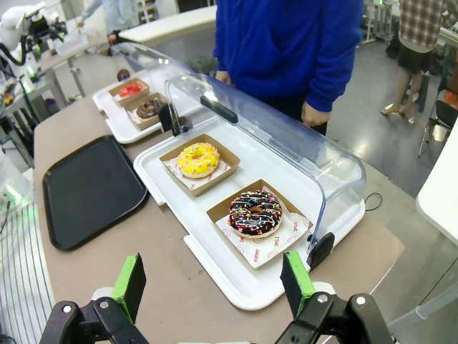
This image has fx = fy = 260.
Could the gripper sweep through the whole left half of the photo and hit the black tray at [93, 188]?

Yes

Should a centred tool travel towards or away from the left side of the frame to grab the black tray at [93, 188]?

Towards

